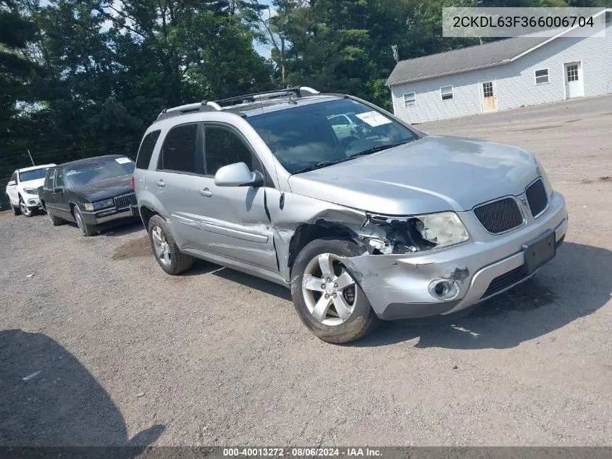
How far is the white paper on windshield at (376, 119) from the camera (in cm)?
573.8
